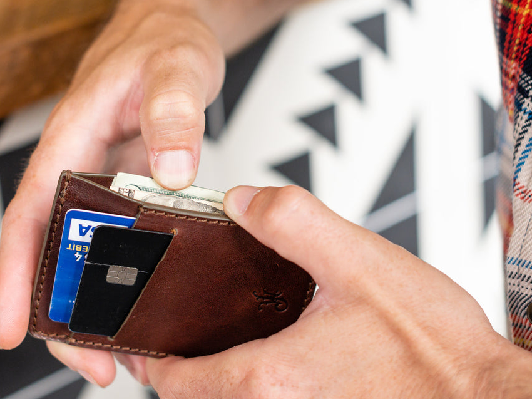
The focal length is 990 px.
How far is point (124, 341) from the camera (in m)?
0.40
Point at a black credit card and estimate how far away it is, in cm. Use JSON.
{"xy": [114, 277], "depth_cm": 38.2}
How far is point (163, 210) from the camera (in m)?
0.37
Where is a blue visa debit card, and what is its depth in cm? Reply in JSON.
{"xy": [76, 255], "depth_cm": 37.9}
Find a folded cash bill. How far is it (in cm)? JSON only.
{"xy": [167, 195], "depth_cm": 37.5}
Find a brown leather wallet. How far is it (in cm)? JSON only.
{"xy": [178, 285], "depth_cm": 38.8}
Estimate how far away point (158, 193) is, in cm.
37.6
